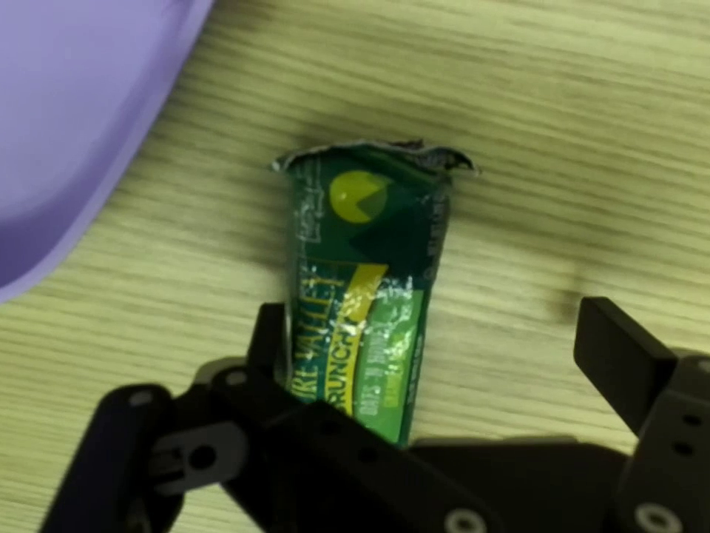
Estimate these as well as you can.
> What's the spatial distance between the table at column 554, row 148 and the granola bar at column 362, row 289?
approx. 6.6 centimetres
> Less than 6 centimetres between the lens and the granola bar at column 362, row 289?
no
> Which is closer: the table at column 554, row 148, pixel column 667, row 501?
pixel column 667, row 501
